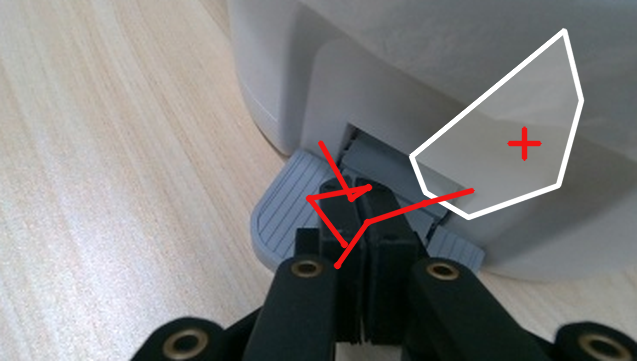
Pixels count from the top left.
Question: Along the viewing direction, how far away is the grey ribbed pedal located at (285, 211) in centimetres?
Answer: The estimated depth of the grey ribbed pedal located at (285, 211) from the camera is 10.1 cm.

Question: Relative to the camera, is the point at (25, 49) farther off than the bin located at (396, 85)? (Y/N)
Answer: Y.

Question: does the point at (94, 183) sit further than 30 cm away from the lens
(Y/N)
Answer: N.

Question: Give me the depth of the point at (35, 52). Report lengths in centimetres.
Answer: The camera is separated from the point at (35, 52) by 14.3 cm.

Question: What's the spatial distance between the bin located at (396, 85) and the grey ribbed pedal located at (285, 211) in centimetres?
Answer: Measured in 3D, the distance from the bin located at (396, 85) to the grey ribbed pedal located at (285, 211) is 4.3 cm.

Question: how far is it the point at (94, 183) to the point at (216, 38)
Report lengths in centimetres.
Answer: The distance of the point at (94, 183) from the point at (216, 38) is about 8.0 cm.

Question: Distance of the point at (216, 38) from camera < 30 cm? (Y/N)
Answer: Y.

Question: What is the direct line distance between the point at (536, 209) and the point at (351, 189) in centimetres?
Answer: distance from the point at (536, 209) to the point at (351, 189) is roughly 4.5 cm

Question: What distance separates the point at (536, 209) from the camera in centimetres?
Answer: From where the picture was taken, the point at (536, 209) is about 9.2 cm away.

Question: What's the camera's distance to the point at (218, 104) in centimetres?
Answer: From the viewpoint of this photo, the point at (218, 104) is 14.4 cm away.

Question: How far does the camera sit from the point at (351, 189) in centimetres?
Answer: In camera coordinates, the point at (351, 189) has a depth of 9.2 cm.

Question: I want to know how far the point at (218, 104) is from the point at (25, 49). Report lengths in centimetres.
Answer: The actual distance between the point at (218, 104) and the point at (25, 49) is close to 7.9 cm.

